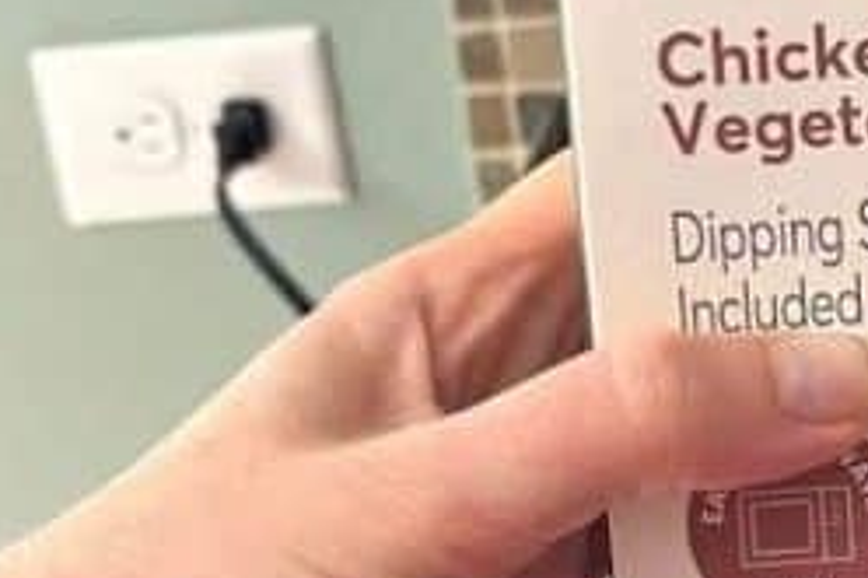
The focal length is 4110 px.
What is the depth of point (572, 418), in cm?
90.9
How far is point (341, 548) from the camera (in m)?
0.983
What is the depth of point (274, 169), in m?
1.590
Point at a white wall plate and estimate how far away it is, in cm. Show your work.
Position in the image: (173, 113)
Edges: (43, 127), (337, 117)
Apparent span = √((337 − 43)² + (127 − 117)²) = 294 px
Physical span ≈ 11.3 cm
Distance = focal length × physical span / apparent span = 4110 × 11.3 / 294 = 158.0 cm
